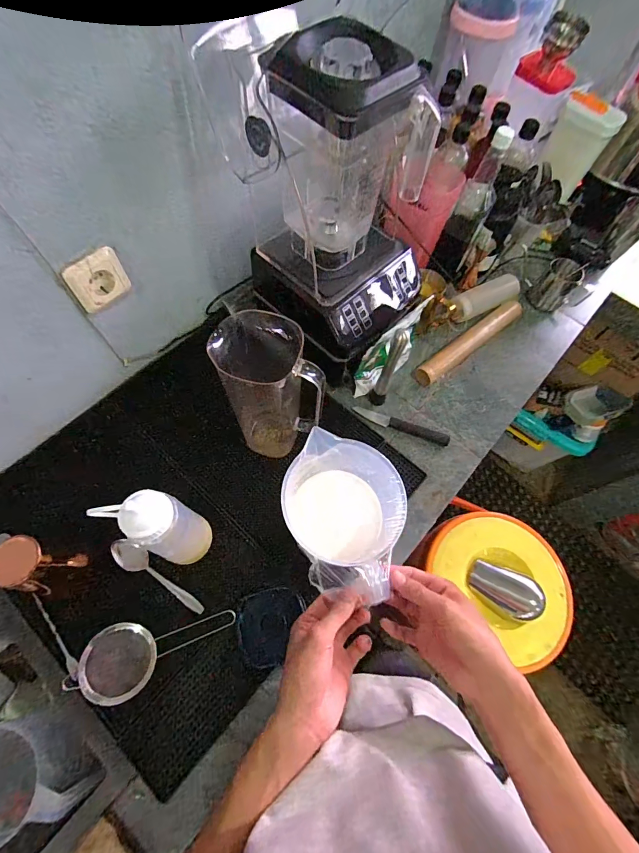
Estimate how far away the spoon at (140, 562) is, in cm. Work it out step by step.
Opposite edges: (110, 549), (204, 607)
True size parallel to the image plane ≈ 17.1 cm
Size in the image = √((204 − 110)² + (607 − 549)²) = 110 px
Focal length ≈ 380 px
Depth = focal length × true size ÷ size in the image = 380 × 17.1 ÷ 110 = 59.1 cm
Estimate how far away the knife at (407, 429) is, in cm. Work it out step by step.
Opposite edges: (353, 409), (449, 442)
True size parallel to the image plane ≈ 19.5 cm
Size in the image = √((449 − 353)² + (442 − 409)²) = 102 px
Depth = focal length × true size ÷ size in the image = 380 × 19.5 ÷ 102 = 72.6 cm
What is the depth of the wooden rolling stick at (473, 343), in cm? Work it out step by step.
Opposite edges: (417, 382), (519, 303)
True size parallel to the image plane ≈ 27.2 cm
Size in the image = √((519 − 417)² + (382 − 303)²) = 129 px
Depth = focal length × true size ÷ size in the image = 380 × 27.2 ÷ 129 = 80.1 cm
